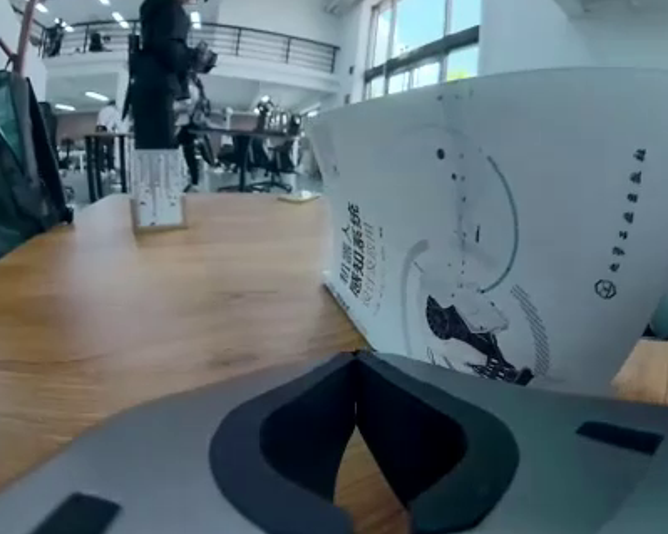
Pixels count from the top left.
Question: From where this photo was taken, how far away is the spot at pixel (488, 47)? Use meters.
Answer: 1.96 meters

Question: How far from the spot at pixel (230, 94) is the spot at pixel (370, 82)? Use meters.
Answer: 3.08 meters

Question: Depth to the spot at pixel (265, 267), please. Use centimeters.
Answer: 33 centimeters

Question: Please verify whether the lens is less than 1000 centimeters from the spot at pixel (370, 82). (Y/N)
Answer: Y

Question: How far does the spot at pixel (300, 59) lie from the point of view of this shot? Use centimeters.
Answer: 452 centimeters

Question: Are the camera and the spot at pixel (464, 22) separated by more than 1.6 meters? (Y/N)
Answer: Y

